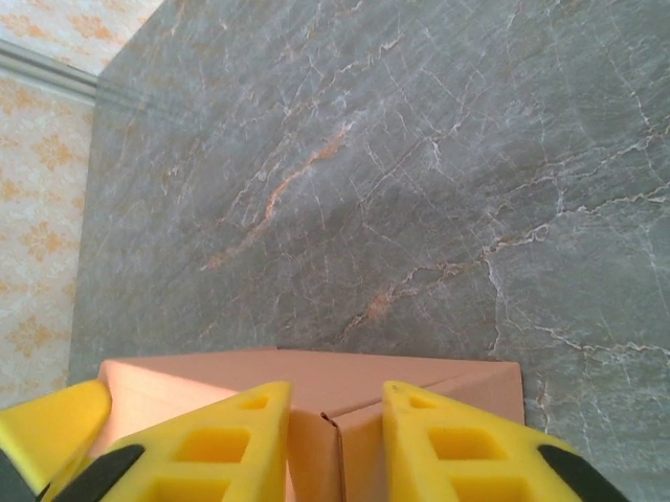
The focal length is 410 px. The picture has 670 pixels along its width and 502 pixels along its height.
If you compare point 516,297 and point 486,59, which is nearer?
point 516,297

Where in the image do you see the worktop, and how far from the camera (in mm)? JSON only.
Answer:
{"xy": [419, 156], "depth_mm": 201}

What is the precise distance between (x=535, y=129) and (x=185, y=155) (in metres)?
0.312

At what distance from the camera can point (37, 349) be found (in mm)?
597

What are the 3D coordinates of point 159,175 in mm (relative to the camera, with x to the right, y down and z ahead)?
(-184, -74, 417)

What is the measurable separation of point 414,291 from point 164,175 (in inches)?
12.38

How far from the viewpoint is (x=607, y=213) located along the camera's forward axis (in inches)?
5.66

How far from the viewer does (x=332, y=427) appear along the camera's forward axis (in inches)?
3.04

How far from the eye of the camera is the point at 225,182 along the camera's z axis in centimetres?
32.6

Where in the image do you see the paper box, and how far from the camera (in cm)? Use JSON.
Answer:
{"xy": [178, 382], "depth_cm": 13.3}

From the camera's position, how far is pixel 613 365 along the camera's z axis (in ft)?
0.451

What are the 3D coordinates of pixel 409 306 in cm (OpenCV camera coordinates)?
(3.4, 2.8, 19.6)

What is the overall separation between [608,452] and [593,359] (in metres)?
0.030

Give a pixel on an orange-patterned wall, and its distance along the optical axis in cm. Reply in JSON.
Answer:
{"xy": [42, 156], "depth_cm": 62.2}

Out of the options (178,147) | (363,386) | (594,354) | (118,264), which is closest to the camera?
(363,386)

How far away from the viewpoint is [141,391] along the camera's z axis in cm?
15.3

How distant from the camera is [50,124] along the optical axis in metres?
0.632

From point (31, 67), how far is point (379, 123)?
0.642m

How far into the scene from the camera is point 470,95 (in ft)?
0.609

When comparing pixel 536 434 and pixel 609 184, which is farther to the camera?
pixel 609 184
